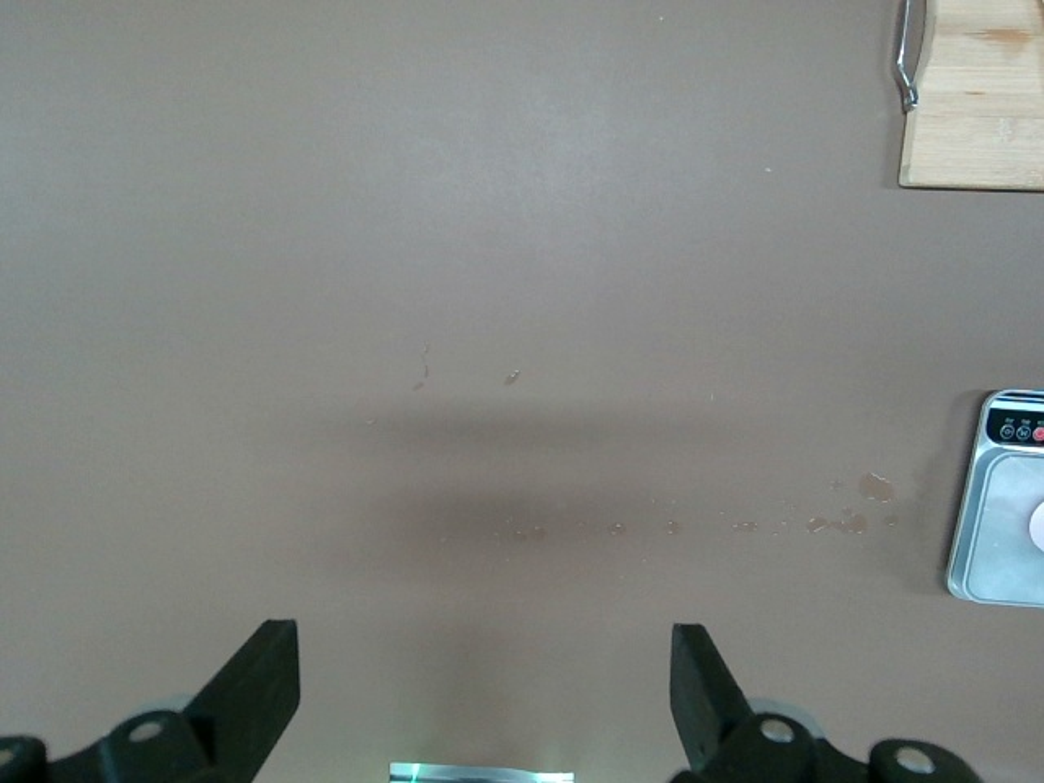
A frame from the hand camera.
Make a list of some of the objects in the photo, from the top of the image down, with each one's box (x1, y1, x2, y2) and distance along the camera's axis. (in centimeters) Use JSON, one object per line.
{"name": "wooden cutting board", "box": [900, 0, 1044, 191], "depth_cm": 52.0}
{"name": "shiny metallic object", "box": [894, 0, 918, 113], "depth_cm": 51.9}
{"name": "silver kitchen scale", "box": [948, 390, 1044, 607], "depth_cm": 56.9}

